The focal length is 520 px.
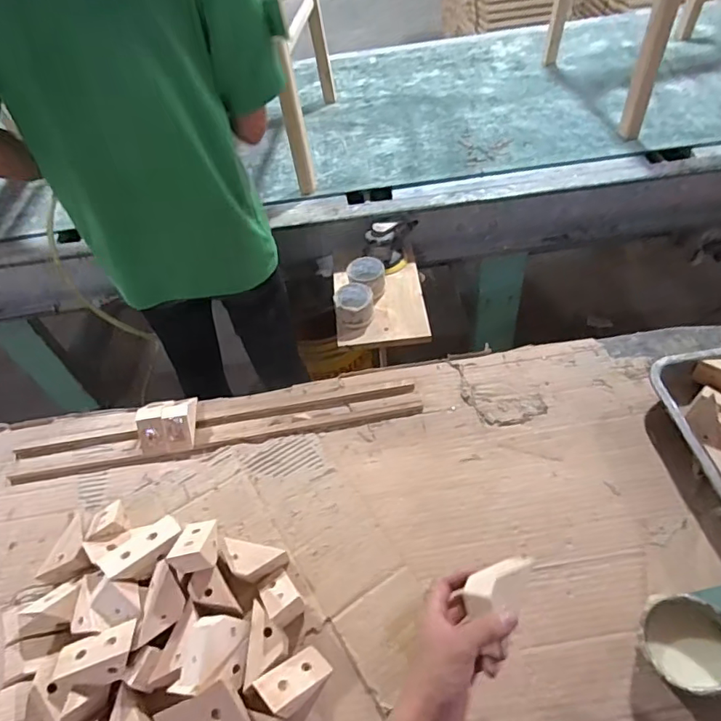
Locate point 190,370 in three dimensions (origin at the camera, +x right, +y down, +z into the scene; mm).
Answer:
(-416, 24, 1268)

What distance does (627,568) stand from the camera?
1.861 ft

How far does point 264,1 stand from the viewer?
0.750m

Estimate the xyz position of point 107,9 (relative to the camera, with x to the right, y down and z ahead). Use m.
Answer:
(-0.317, -0.439, 0.650)

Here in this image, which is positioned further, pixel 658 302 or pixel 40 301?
pixel 658 302

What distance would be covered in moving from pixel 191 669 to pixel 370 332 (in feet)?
2.343

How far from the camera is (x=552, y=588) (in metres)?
0.562

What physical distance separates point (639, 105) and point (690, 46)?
571mm

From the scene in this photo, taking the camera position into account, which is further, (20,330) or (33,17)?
(20,330)

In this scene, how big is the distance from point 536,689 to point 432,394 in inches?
14.33

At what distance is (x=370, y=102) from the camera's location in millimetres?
1526

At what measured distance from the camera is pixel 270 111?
57.66 inches

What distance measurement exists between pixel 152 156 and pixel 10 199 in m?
0.858

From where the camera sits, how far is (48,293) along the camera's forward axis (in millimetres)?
1335

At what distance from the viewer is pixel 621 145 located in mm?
1253

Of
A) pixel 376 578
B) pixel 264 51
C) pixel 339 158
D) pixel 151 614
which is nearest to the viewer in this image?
pixel 151 614

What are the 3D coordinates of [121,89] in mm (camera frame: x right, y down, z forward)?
(-330, -375, 719)

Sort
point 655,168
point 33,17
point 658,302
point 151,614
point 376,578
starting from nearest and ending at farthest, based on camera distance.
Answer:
point 151,614 < point 376,578 < point 33,17 < point 655,168 < point 658,302

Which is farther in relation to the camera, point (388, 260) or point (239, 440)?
point (388, 260)

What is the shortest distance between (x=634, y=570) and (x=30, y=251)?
1.362m

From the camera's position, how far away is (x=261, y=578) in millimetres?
595

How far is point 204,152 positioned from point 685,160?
1.063m

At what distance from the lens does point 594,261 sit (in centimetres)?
173.1
